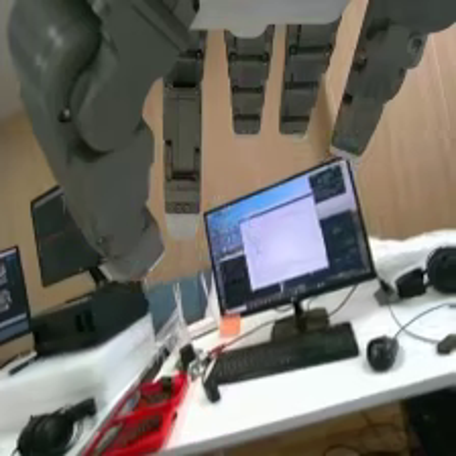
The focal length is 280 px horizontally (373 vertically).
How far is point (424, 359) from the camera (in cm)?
61.4
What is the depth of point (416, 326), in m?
0.74
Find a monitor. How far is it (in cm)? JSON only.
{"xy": [300, 237], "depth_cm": 96.5}
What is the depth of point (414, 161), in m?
2.26
